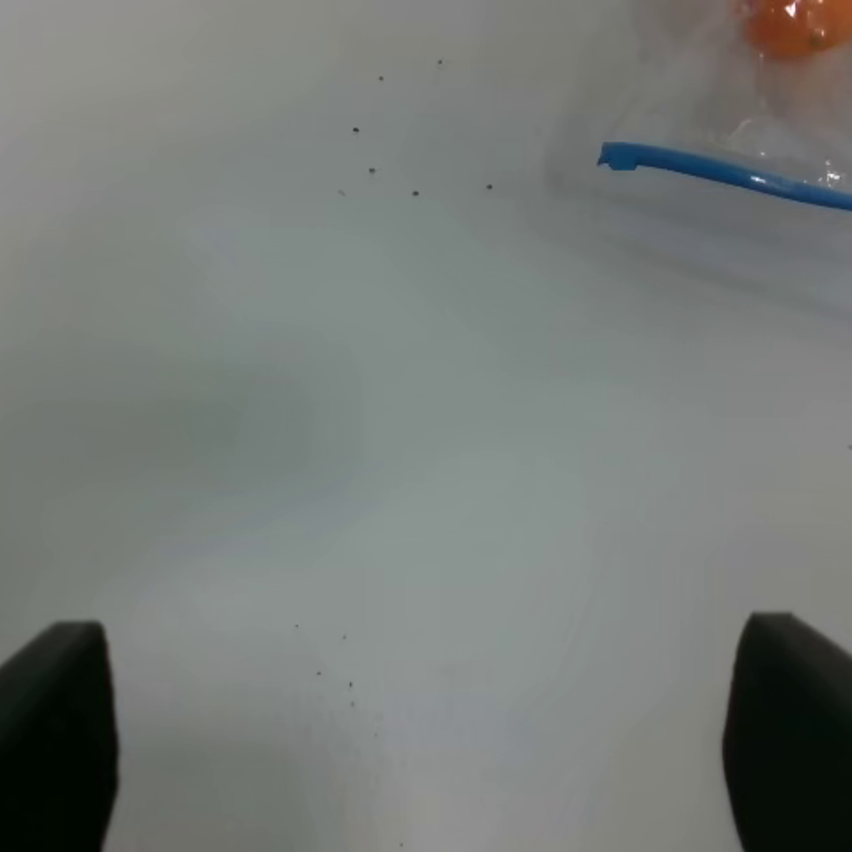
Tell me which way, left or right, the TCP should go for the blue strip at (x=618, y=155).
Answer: With respect to the fingers, the blue strip at (x=618, y=155) is located on the right.
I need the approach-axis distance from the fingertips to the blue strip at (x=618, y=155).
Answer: For the fingertips to be even with the blue strip at (x=618, y=155), the arm must advance 41.6 centimeters.
